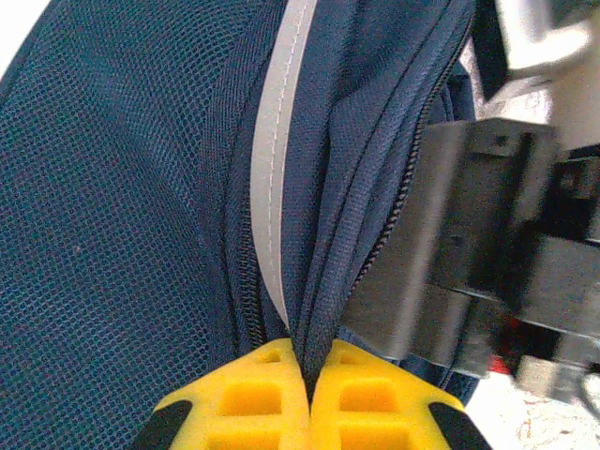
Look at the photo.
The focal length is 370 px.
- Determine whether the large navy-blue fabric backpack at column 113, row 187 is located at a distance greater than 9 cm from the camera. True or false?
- true
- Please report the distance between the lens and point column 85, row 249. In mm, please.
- 139 mm
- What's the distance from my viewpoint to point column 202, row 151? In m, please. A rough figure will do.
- 0.13 m
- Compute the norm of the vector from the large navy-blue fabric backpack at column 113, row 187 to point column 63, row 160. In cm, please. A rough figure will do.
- 2 cm
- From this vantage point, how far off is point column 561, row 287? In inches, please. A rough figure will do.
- 3 in
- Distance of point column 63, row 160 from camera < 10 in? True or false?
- true
